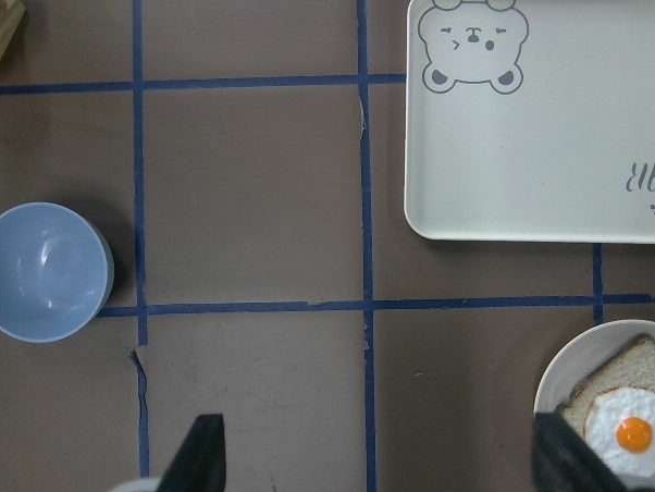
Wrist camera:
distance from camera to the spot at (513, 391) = 0.526 meters
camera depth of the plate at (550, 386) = 0.512 meters
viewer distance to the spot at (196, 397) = 0.535 meters
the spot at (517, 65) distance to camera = 0.524 meters
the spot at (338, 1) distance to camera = 0.533 meters
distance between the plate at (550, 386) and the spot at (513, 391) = 0.037 meters
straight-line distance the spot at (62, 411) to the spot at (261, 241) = 0.279 meters
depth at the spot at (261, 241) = 0.534 meters
